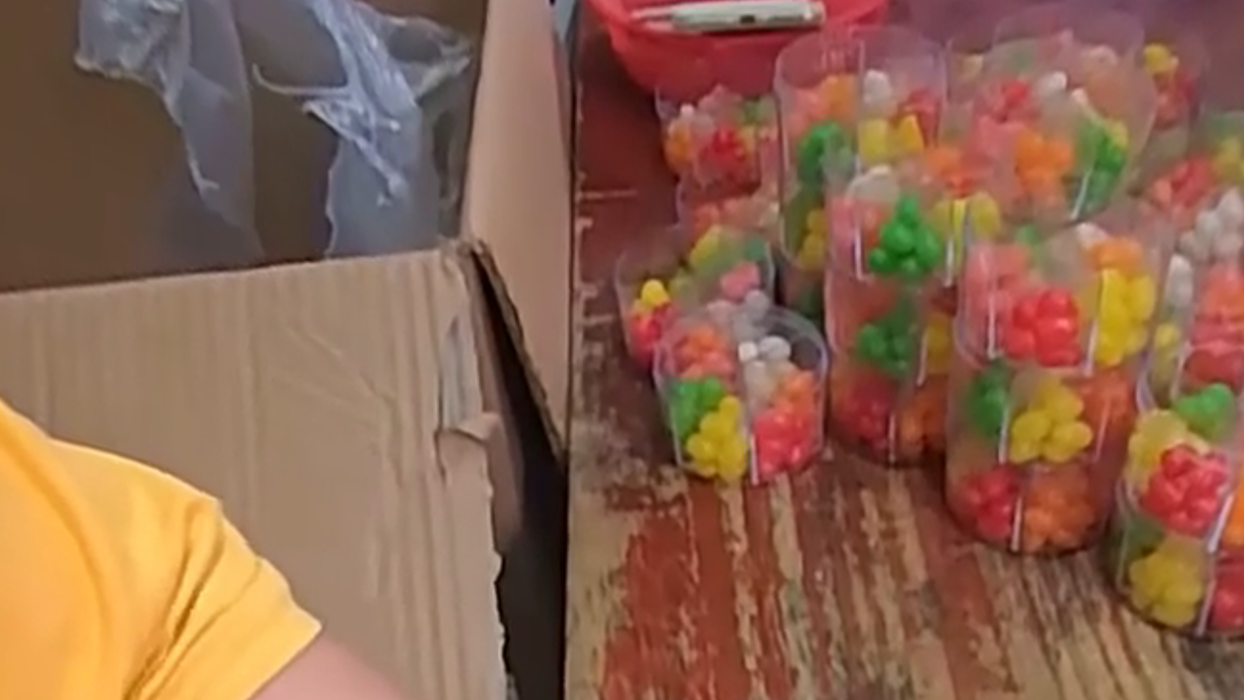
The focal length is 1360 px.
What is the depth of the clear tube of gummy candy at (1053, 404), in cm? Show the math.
Edge pixels: (1077, 222), (1033, 555)
Actual span ≈ 11.8 cm
Apparent span = √((1077 - 1033)² + (555 - 222)²) = 336 px
Distance = focal length · actual span / apparent span = 1360 · 11.8 / 336 = 47.8 cm
